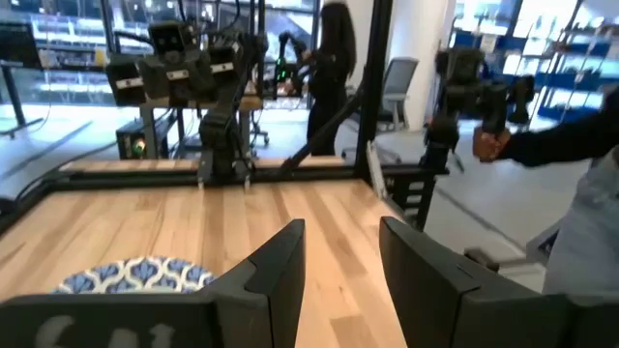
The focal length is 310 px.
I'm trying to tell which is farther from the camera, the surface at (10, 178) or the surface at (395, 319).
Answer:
The surface at (10, 178).
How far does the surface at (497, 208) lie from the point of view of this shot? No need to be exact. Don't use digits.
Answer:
Two hundred seventy-eight centimetres.
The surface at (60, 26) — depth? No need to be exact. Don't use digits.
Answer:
Three hundred sixty-five centimetres.
